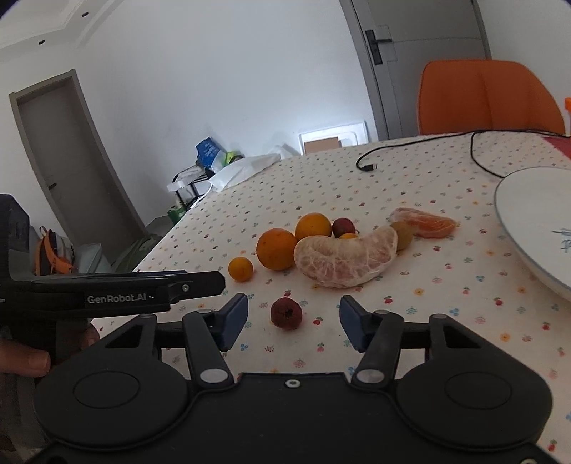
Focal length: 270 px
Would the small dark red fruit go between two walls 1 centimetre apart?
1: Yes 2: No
2
